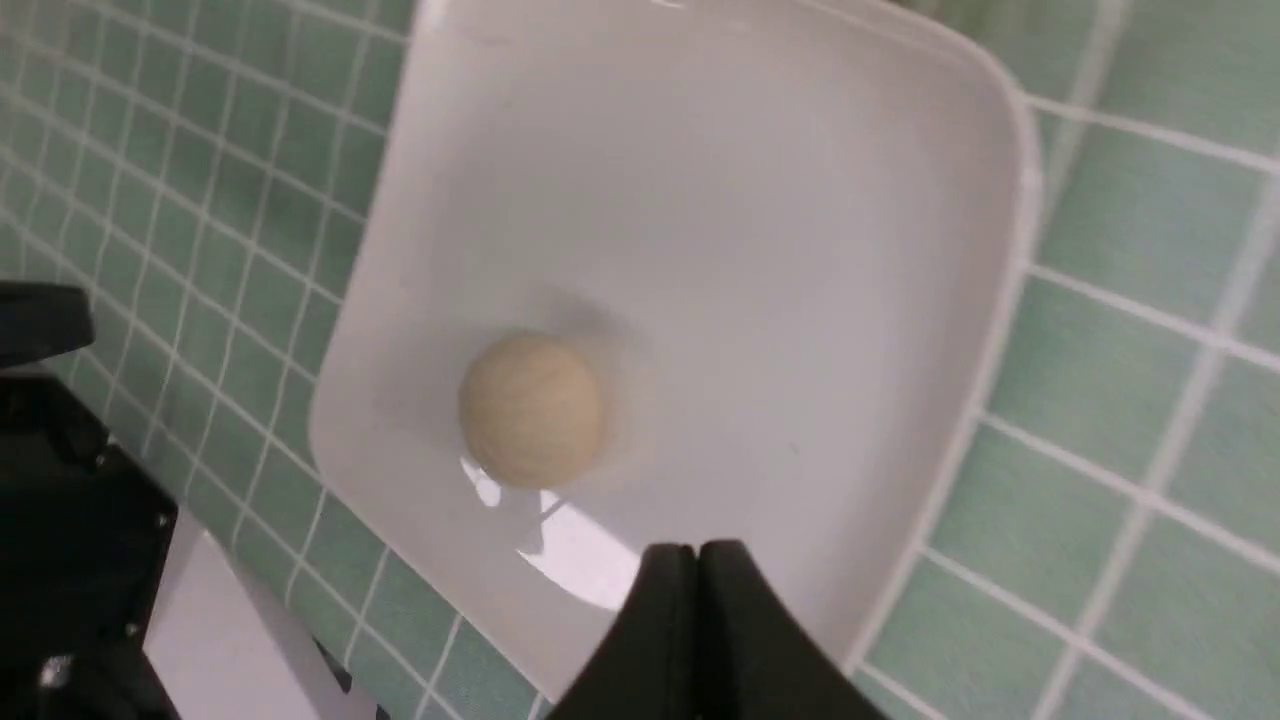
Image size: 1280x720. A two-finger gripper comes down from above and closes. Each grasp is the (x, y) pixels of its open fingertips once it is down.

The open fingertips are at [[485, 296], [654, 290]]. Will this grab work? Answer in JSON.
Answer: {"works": false, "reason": "misses"}

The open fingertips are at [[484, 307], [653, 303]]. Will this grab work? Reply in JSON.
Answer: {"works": false, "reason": "misses"}

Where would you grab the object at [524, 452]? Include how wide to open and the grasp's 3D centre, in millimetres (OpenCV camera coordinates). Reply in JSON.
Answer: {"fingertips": [[551, 308], [558, 513]], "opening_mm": 75, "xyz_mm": [-38, 13, 333]}

